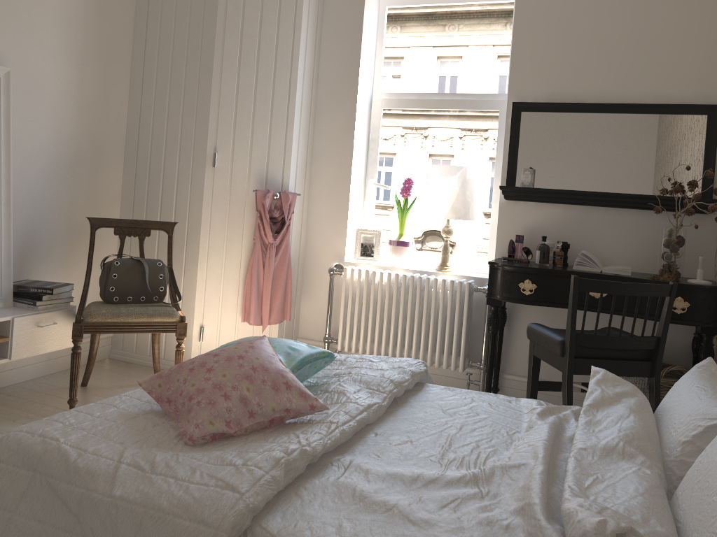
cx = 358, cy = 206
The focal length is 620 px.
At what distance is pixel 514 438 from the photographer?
65.8 inches

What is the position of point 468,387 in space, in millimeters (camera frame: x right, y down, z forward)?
(637, 1044, 3566)

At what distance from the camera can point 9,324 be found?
281 centimetres

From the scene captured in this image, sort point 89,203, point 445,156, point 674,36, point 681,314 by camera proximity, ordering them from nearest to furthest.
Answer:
point 681,314, point 674,36, point 89,203, point 445,156

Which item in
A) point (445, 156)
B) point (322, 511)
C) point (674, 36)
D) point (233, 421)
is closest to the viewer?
point (322, 511)

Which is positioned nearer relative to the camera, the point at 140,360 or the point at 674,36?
the point at 674,36

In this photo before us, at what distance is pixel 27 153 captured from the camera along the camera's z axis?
320cm

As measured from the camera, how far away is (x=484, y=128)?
3.92 m

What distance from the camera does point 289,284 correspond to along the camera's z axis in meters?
3.82

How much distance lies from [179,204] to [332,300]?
1105 millimetres

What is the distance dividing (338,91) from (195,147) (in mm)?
999

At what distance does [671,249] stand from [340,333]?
6.24 feet

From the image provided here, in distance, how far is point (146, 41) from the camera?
3791 mm

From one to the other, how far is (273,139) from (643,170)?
211cm

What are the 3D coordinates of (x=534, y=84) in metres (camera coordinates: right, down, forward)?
(1.02, -0.71, 3.56)

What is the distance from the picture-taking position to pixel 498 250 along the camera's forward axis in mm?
3621

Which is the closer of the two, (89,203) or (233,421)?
(233,421)

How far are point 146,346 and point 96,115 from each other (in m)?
1.41

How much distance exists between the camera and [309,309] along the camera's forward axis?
4.06 m

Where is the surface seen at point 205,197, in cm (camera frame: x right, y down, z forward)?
(-90, -5, 362)

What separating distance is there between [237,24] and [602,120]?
85.3 inches

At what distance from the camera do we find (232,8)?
3.64m

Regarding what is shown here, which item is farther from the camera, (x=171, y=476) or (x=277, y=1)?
(x=277, y=1)
